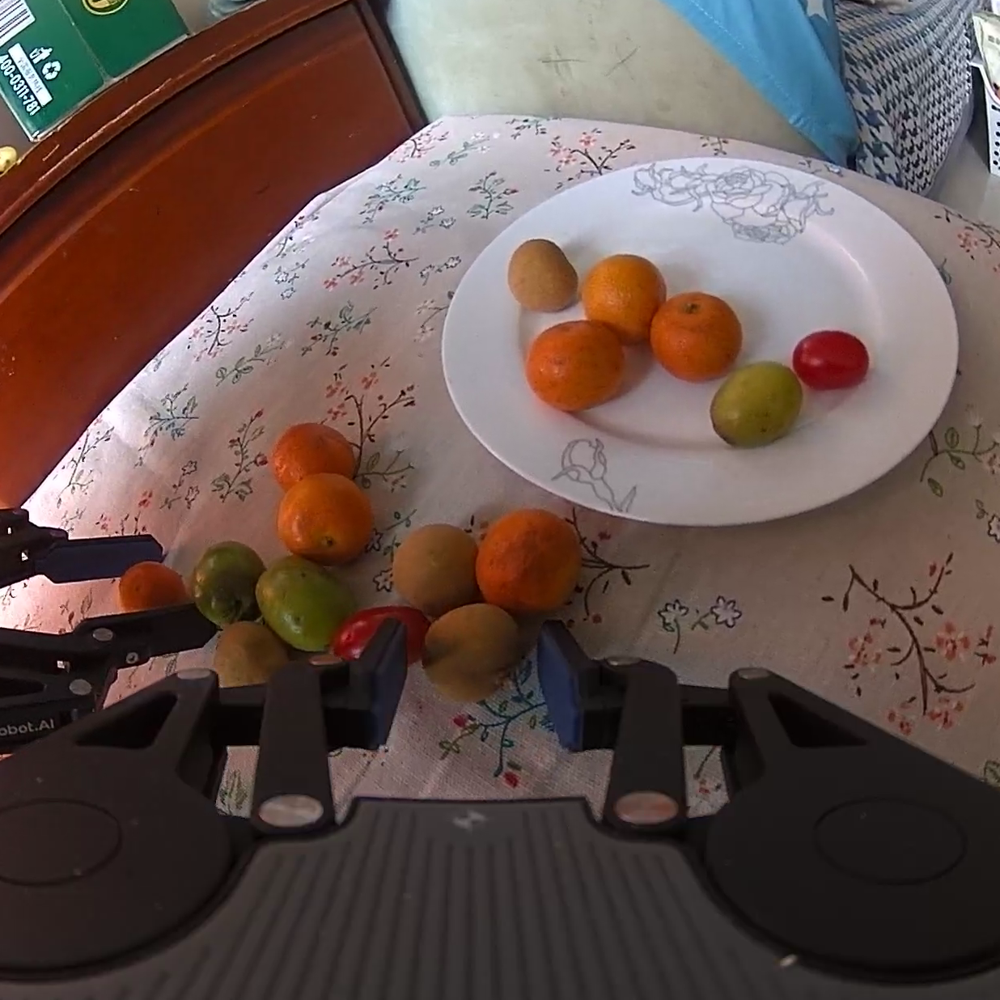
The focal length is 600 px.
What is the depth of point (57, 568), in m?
0.209
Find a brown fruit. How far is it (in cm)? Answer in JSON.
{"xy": [472, 661], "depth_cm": 15.4}
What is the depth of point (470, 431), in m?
0.226
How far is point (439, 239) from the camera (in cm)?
30.9
